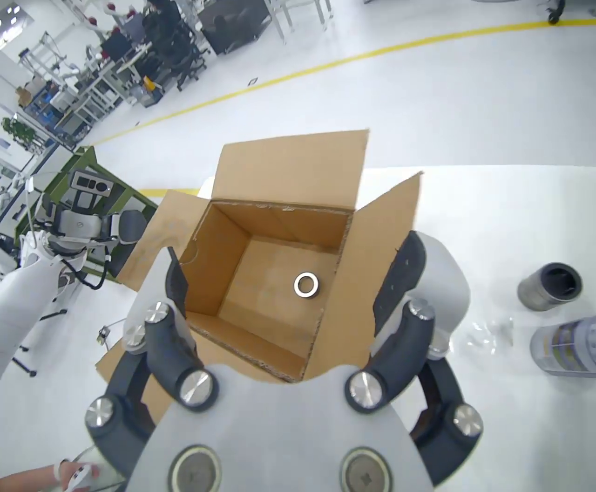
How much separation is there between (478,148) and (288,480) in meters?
1.57

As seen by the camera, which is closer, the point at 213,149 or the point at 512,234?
the point at 512,234

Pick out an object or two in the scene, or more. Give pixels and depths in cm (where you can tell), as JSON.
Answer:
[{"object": "box", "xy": [289, 178], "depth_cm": 37.2}, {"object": "ring", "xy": [306, 283]}]

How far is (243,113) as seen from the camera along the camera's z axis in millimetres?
2443

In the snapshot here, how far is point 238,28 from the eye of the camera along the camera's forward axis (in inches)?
131.68

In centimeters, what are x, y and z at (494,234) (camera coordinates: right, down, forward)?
(34.9, -0.7, 35.3)

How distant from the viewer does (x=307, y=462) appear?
0.148 feet

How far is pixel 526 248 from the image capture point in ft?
1.06

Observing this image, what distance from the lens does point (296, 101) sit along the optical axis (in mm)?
2101

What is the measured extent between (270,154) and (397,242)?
0.29 m

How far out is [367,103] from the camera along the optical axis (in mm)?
1655

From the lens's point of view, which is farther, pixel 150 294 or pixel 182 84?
pixel 182 84

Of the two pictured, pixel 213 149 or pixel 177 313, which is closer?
pixel 177 313

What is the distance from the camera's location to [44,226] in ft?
1.01

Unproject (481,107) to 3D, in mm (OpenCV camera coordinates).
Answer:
(1150, -784, 1209)

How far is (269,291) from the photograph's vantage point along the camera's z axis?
0.49 metres

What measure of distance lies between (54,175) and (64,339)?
1.38 meters

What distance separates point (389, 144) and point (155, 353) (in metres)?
1.62
